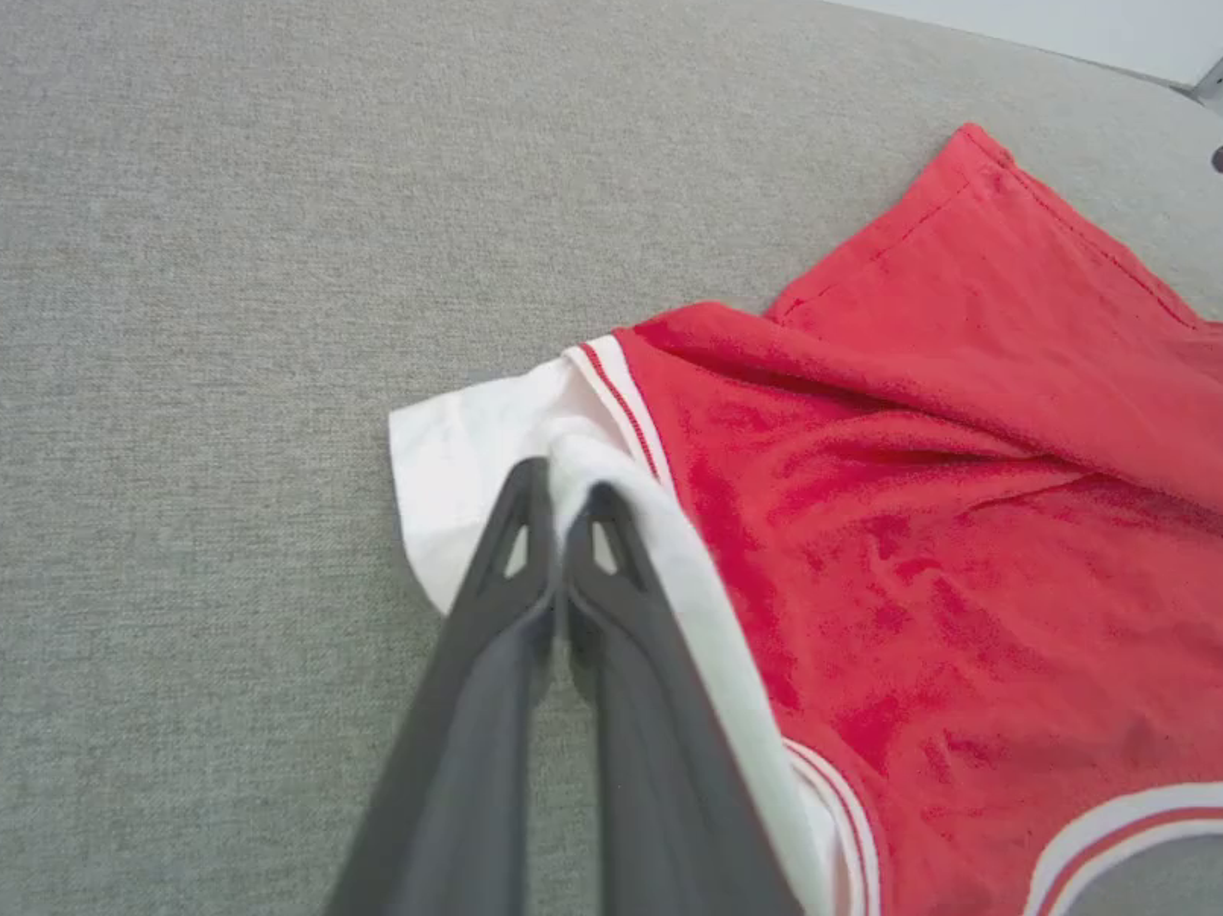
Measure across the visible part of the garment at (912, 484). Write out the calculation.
Actual size: about 19.9 cm
Edge pixels: (806, 274), (1107, 866)
Apparent size = sqrt((1107 - 806)^2 + (866 - 274)^2) = 664 px
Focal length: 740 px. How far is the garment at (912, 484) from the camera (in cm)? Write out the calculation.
Distance from the camera = focal length * actual size / apparent size = 740 * 19.9 / 664 = 22.2 cm
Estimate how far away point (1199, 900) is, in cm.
21.1
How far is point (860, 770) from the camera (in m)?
0.179
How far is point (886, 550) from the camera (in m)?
0.212
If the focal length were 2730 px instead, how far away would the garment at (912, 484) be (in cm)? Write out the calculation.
Distance from the camera = focal length * actual size / apparent size = 2730 * 19.9 / 664 = 81.8 cm
